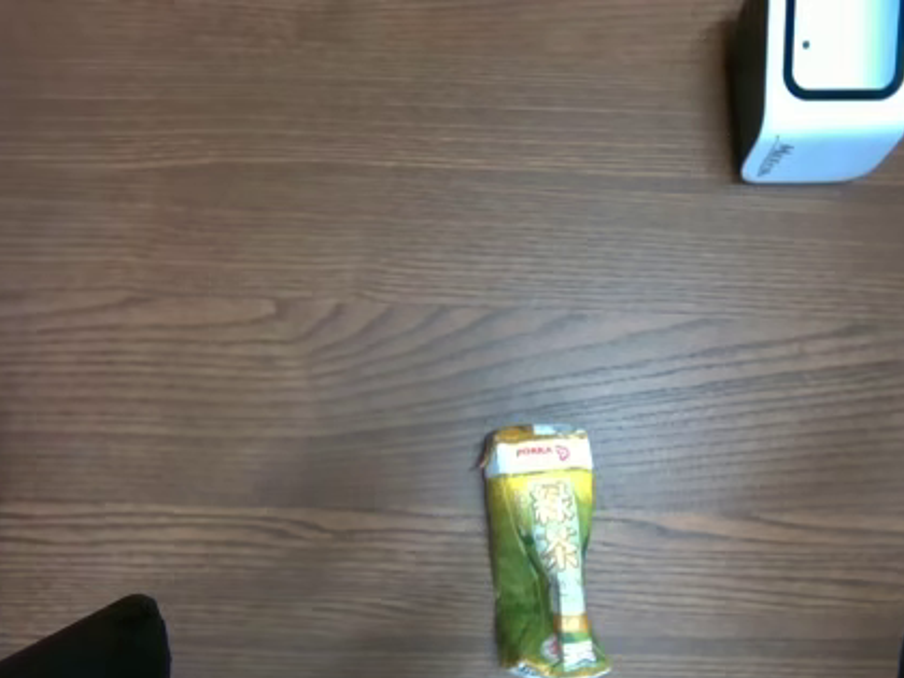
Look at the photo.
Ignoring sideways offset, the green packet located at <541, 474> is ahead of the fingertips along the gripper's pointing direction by 24.2 cm.
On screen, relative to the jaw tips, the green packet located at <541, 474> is higher.
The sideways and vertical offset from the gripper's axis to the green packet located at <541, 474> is 1.0 cm to the right and 13.1 cm down.
